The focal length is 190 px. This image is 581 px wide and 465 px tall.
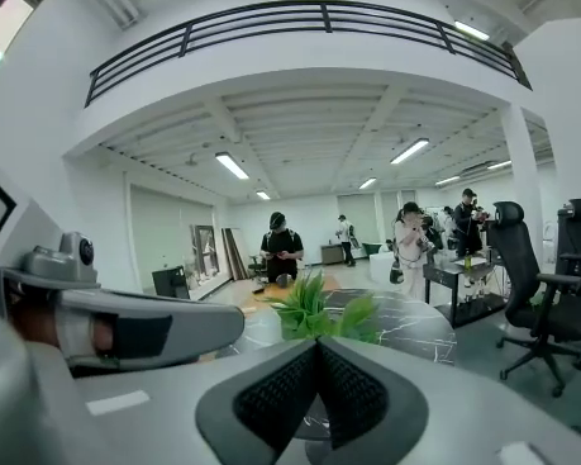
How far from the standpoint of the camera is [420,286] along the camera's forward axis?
6.988 feet

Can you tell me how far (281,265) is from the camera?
235.0 centimetres

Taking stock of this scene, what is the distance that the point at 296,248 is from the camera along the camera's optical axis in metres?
2.397

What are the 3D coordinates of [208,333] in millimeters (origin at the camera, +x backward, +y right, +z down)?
(-101, -50, 58)

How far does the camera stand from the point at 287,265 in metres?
2.362

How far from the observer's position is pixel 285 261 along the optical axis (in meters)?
2.348

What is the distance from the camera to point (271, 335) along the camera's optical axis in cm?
68.1

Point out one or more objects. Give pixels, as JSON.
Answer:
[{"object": "plant", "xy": [318, 303]}]

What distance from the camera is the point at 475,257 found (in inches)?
57.68

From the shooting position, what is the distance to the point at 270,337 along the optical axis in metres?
0.664

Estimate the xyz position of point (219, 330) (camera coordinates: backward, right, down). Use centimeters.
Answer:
(-10.7, -4.5, 5.8)
